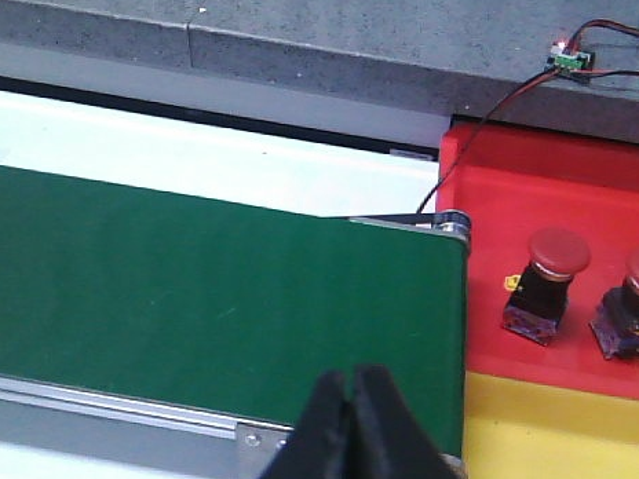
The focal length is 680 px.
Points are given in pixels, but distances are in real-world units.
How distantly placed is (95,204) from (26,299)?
0.256 ft

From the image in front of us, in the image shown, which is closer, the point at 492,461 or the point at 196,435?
the point at 196,435

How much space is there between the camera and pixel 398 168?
22.95 inches

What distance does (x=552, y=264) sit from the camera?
40.5 centimetres

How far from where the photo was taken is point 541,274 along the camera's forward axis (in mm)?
415

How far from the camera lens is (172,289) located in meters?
0.385

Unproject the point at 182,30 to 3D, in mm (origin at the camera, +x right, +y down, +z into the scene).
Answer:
(-107, -164, 540)

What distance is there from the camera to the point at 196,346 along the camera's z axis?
0.360 metres

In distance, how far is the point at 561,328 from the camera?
1.530 feet

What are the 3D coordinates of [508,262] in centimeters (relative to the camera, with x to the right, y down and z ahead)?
(14.3, 1.7, 50.9)

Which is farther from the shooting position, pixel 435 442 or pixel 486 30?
pixel 486 30

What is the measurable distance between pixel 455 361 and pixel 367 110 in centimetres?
27.6

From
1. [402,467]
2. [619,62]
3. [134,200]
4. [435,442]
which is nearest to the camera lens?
[402,467]

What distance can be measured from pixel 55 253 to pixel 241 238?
0.347 feet

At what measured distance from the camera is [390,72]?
1.740ft

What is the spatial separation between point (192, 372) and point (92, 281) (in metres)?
0.085

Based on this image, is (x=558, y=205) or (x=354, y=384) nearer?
(x=354, y=384)

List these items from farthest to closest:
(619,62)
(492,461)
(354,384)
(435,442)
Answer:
(619,62) → (492,461) → (435,442) → (354,384)

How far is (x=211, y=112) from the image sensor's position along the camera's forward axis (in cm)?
60.9

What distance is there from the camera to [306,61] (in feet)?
1.763

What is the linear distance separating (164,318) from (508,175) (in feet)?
1.104

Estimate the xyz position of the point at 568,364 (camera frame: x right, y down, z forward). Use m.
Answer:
(0.165, 0.083, 0.445)

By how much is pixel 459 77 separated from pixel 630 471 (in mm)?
300
